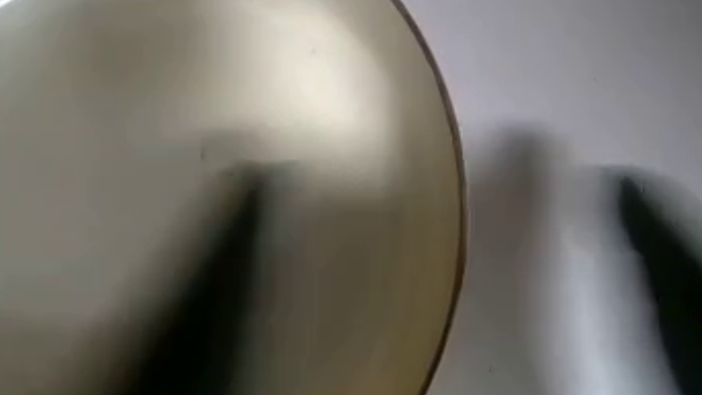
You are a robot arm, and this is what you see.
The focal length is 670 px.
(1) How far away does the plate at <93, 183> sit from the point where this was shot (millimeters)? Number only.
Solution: 152
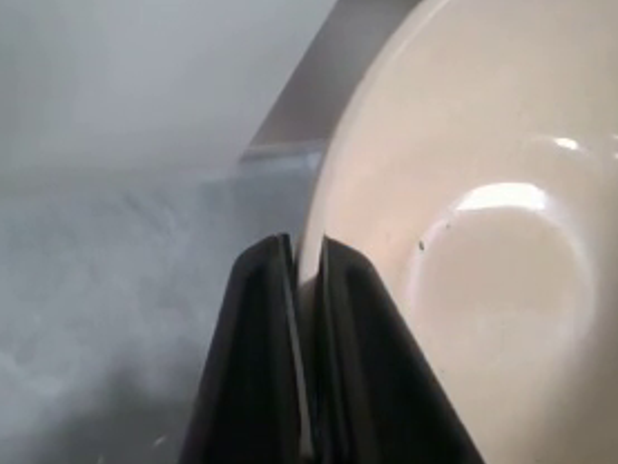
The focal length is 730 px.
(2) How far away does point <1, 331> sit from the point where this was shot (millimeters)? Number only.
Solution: 726
